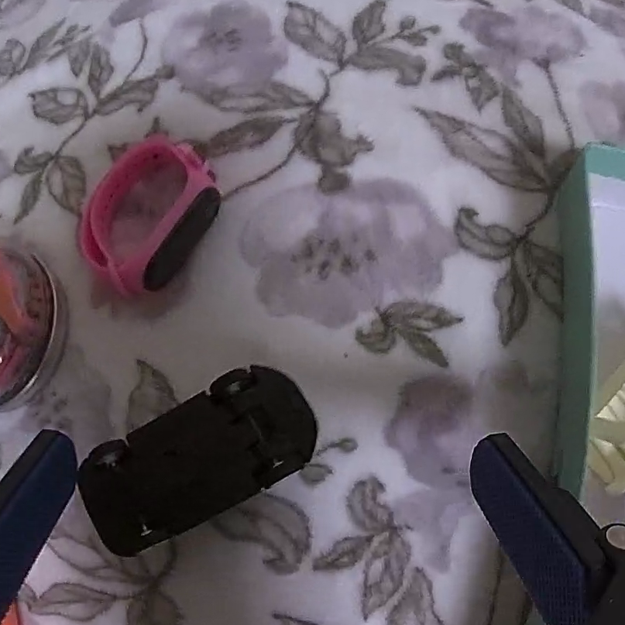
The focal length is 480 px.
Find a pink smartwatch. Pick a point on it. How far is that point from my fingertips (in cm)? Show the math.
Where the fingertips would meet: at (273, 426), depth ≈ 12.9 cm
Pink smartwatch: at (138, 264), depth ≈ 16.1 cm
Ahead = object depth - fingertip depth = 16.1 - 12.9 = 3.2 cm
Right of the fingertips ≈ -4.7 cm
Down from the fingertips ≈ -4.7 cm
Total distance = sqrt(ahead^2 + right^2 + down^2) = sqrt(3.2^2 + (-4.7)^2 + (-4.7)^2) = 7.4 cm
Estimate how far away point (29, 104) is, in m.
0.236
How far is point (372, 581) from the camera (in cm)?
12.7
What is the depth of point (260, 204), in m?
0.182
